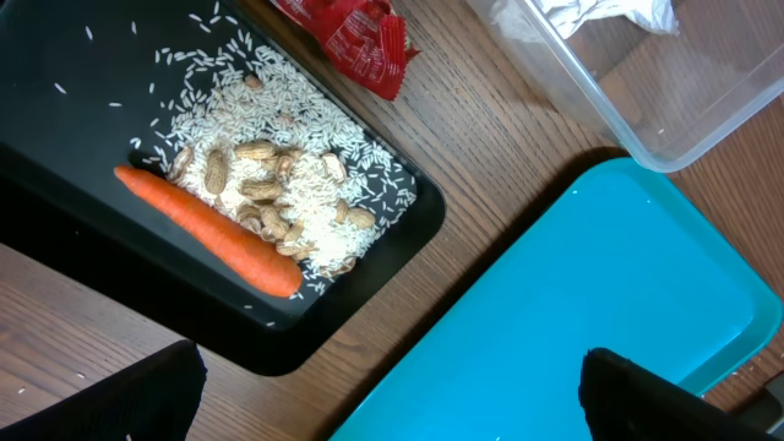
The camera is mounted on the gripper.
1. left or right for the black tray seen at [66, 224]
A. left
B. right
A
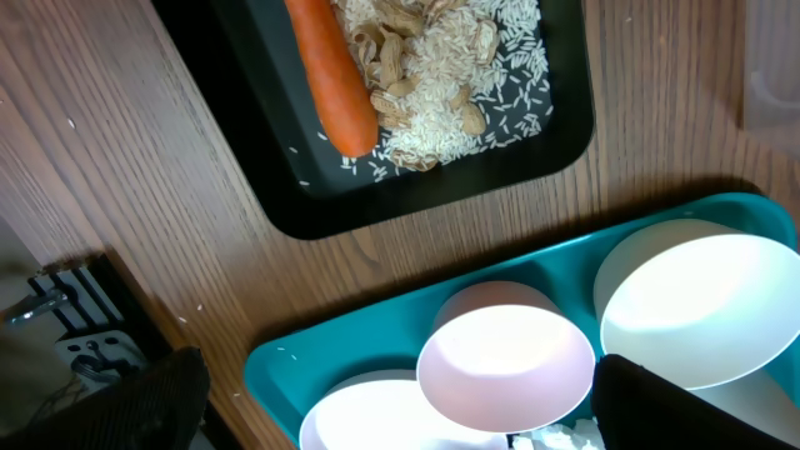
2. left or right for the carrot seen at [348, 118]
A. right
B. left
B
